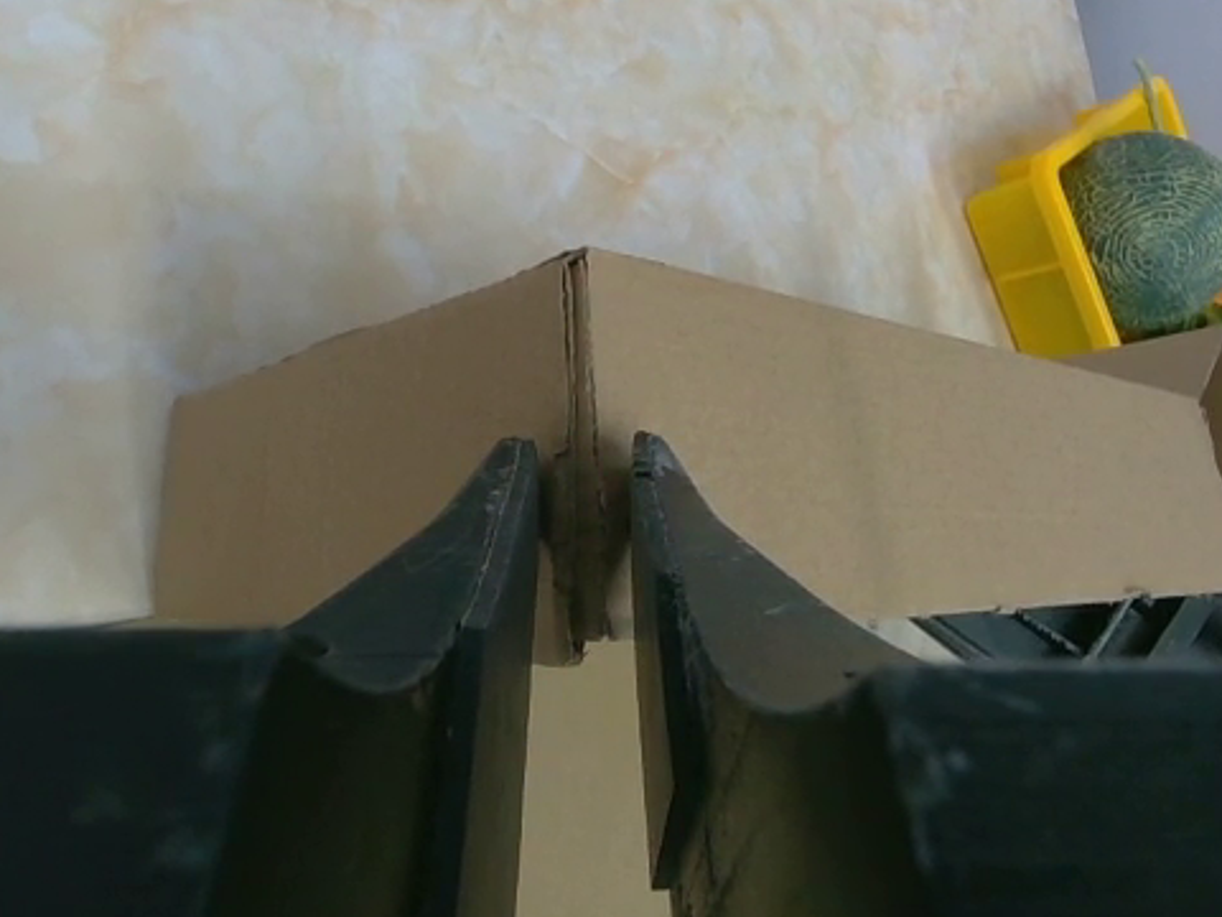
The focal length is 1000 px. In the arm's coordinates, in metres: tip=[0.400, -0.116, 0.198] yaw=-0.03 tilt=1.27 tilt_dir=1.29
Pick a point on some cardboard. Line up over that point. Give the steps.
Cardboard: at (915, 472)
Spot straight below the gripper: (581, 463)
Offset right in the picture ≈ 0.081 m
Offset up in the picture ≈ 0.007 m
Picture right, in the arm's axes = (cos(yaw), sin(yaw)) = (cos(-0.03), sin(-0.03)) = (1.000, -0.030)
Picture up, in the arm's axes = (-sin(yaw), cos(yaw)) = (0.030, 1.000)
Move = offset right × picture right + offset up × picture up = 0.081 × (1.000, -0.030) + 0.007 × (0.030, 1.000) = (0.081, 0.005) m
Goal = tip + move = (0.400, -0.116) + (0.081, 0.005) = (0.481, -0.111) m
Distance to move = √(0.081² + 0.005²) = 0.081 m
Lined up already (within 0.02 m)? 0.081 ≥ 0.02, so no
